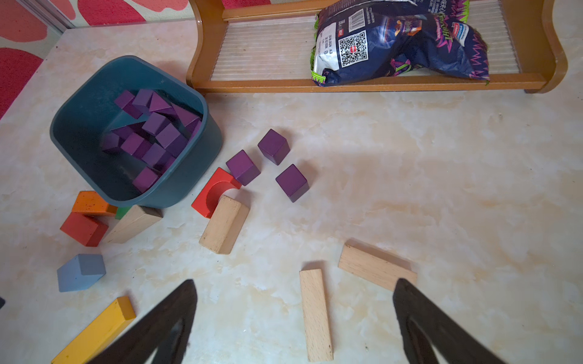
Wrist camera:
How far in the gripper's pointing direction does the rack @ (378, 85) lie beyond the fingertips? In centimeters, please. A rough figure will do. 24 centimeters
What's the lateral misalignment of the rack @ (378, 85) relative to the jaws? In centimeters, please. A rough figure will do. Right by 12 centimeters
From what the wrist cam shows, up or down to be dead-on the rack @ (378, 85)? Up
